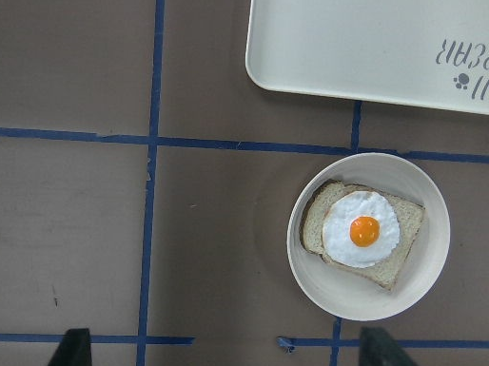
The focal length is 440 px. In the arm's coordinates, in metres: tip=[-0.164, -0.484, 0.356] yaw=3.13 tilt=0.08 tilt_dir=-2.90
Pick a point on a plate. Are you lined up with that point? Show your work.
Plate: at (346, 294)
Spot straight below the gripper: (173, 204)
Gap right in the image: about 0.209 m
Gap up in the image: about -0.115 m
Image right, in the arm's axes = (cos(yaw), sin(yaw)) = (cos(3.13), sin(3.13)) = (-1.000, 0.012)
Image up, in the arm's axes = (-sin(yaw), cos(yaw)) = (-0.012, -1.000)
Move = gap right * image right + gap up * image up = 0.209 * (-1.000, 0.012) + (-0.115) * (-0.012, -1.000) = (-0.208, 0.118) m
Goal = tip + move = (-0.164, -0.484) + (-0.208, 0.118) = (-0.372, -0.366) m
Length of the move = sqrt((-0.208)^2 + 0.118^2) = 0.239 m
Lined up (within 0.02 m)? 0.239 >= 0.02, so no
